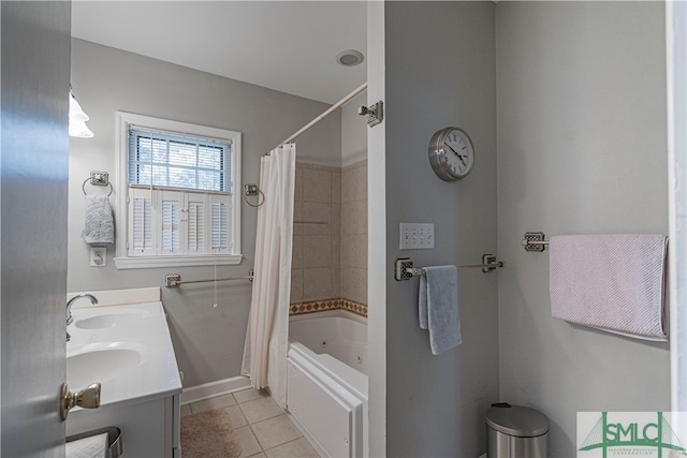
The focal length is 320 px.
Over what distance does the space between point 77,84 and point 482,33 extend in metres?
2.51

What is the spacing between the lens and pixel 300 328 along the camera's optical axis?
2713 mm

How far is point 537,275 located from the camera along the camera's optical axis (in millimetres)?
1596

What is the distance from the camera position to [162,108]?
7.70 feet

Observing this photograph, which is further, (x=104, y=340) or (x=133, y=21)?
(x=133, y=21)

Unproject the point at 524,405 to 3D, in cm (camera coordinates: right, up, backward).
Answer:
(93, -91, -164)

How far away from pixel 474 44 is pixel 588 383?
5.67ft

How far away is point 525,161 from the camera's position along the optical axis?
1.64 meters

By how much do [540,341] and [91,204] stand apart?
272 centimetres

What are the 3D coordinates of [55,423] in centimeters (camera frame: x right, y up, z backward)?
(-50, -34, -56)

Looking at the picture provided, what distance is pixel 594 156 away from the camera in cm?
139

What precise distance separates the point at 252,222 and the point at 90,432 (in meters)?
1.91

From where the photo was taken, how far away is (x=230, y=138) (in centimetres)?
259

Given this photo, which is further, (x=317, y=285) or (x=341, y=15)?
(x=317, y=285)

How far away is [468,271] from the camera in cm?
163

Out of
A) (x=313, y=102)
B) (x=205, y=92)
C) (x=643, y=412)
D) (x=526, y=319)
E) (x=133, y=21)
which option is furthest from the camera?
(x=313, y=102)

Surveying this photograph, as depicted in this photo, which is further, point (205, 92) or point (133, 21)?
point (205, 92)

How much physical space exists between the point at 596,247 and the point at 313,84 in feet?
7.57

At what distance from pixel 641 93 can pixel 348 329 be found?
2.45 meters

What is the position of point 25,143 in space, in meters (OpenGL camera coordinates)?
(-0.39, 0.11, -0.39)

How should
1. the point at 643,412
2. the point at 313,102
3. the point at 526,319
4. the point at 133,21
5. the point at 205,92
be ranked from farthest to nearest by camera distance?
the point at 313,102
the point at 205,92
the point at 133,21
the point at 526,319
the point at 643,412

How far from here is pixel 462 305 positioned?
5.26 ft

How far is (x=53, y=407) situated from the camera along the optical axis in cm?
55
